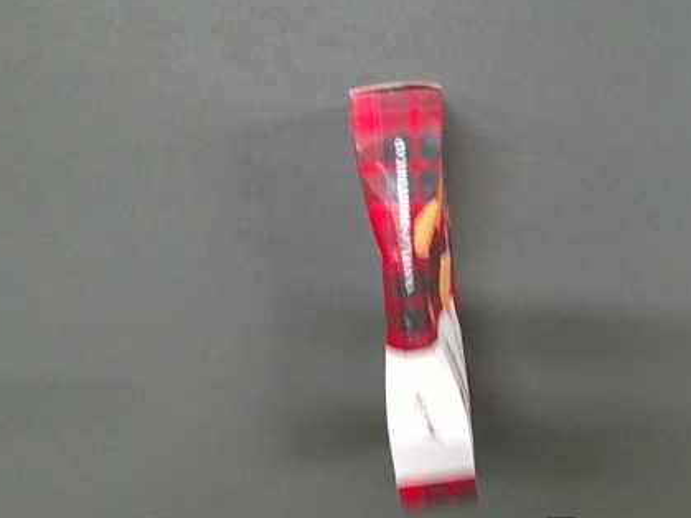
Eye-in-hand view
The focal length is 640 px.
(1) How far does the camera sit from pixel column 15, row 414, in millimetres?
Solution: about 436 millimetres
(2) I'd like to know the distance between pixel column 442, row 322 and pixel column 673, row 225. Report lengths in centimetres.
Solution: about 16.1 centimetres
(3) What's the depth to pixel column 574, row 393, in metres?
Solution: about 0.405 metres
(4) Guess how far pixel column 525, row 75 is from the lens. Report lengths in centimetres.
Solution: about 37.2 centimetres
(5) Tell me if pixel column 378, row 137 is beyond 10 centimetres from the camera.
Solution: yep
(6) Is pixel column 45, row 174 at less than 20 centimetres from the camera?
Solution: nope
